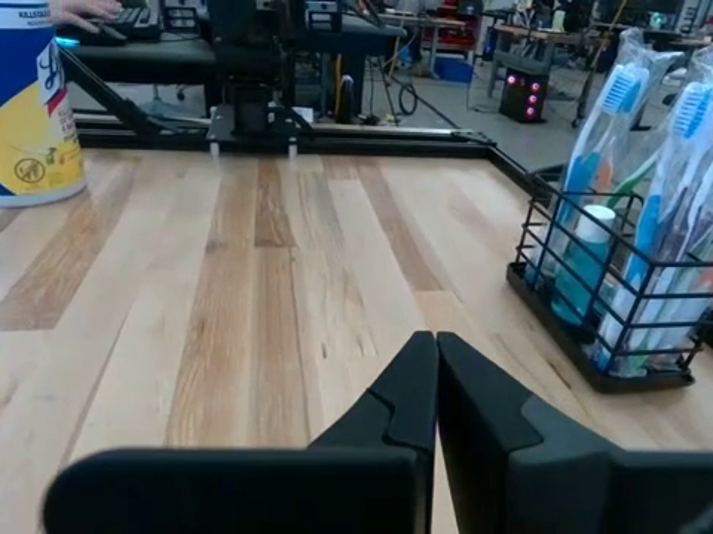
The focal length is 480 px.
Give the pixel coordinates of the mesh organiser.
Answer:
(626,321)

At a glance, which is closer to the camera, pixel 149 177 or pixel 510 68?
pixel 149 177

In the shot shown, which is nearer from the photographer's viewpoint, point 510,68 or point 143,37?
point 143,37

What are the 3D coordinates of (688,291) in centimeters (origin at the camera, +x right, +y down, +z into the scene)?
(21.2, 1.6, 29.0)

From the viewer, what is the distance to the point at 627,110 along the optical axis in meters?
0.313

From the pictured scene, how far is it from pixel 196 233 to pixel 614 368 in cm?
38.3

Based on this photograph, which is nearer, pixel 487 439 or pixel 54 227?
pixel 487 439

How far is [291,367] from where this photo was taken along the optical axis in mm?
326

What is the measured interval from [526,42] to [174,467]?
558.6 centimetres

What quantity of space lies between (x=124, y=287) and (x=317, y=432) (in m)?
0.213

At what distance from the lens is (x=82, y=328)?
34.6 cm

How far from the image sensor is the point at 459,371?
82 millimetres

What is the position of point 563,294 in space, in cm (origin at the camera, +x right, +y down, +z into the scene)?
(16.5, 2.2, 37.1)

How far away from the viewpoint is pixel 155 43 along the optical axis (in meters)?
1.068

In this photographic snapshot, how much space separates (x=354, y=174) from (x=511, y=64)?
15.554ft

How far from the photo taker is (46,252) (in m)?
0.430

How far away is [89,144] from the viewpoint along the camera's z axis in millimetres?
673

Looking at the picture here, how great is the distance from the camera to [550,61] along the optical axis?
4.695 meters
